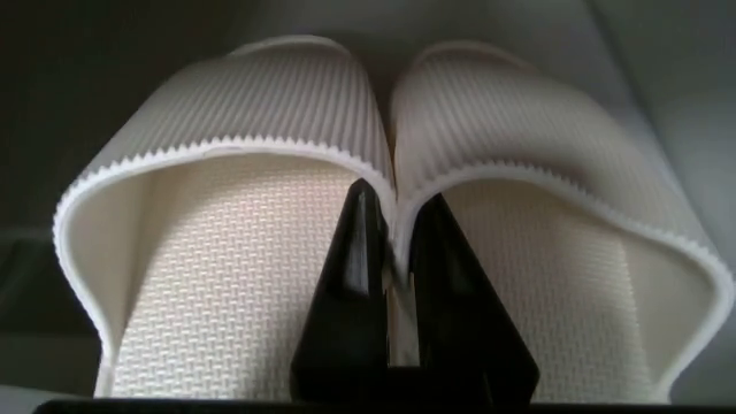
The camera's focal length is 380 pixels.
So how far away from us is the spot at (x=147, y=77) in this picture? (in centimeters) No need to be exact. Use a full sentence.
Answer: The spot at (x=147, y=77) has a depth from the camera of 18cm.
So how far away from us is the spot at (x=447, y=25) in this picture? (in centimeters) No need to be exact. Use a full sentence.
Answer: The spot at (x=447, y=25) has a depth from the camera of 18cm.
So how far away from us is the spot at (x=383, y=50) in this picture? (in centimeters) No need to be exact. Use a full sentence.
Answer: The spot at (x=383, y=50) has a depth from the camera of 18cm.
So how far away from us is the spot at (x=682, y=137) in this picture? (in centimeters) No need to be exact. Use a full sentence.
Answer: The spot at (x=682, y=137) has a depth from the camera of 17cm.
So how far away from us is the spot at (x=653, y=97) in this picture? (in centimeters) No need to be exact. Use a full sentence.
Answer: The spot at (x=653, y=97) has a depth from the camera of 19cm.
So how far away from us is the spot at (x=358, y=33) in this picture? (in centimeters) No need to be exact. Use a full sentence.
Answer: The spot at (x=358, y=33) has a depth from the camera of 18cm.
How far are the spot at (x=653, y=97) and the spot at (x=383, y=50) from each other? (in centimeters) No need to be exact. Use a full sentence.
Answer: The spot at (x=383, y=50) lies at a distance from the spot at (x=653, y=97) of about 14cm.
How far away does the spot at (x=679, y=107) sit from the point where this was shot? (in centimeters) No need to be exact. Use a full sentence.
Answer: The z-distance from the camera to the spot at (x=679, y=107) is 17cm.
